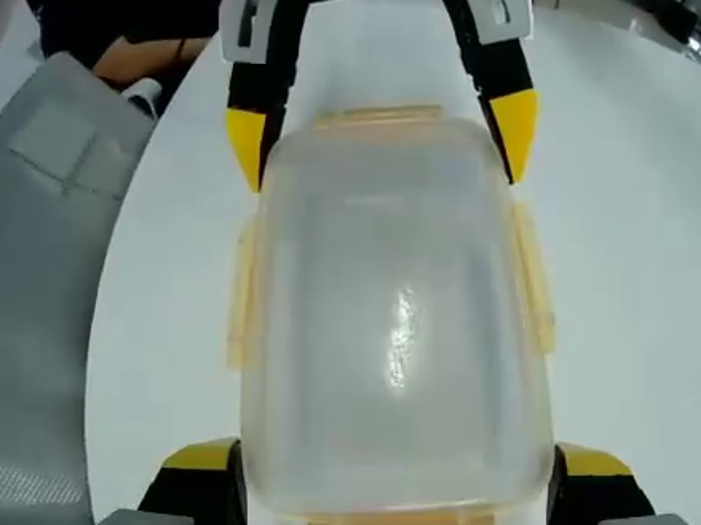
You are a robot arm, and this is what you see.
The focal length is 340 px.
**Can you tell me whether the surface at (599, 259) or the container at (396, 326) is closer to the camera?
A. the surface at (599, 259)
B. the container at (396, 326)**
B

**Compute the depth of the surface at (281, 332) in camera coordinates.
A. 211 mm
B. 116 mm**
B

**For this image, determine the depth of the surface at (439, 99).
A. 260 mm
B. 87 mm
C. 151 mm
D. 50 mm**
A

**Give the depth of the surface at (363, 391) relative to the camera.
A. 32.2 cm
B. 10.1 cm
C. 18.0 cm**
B

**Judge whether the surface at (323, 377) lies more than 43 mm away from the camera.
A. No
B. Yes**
B

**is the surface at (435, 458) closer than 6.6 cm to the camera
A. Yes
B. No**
B

